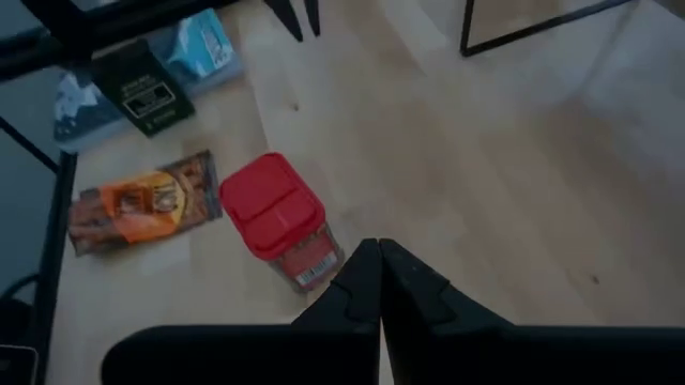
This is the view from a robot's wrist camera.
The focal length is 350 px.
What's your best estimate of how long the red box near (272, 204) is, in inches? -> Approximately 3.7 inches.
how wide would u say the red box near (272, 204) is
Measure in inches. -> Approximately 1.9 inches.
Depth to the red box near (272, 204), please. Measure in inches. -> Approximately 8.1 inches.
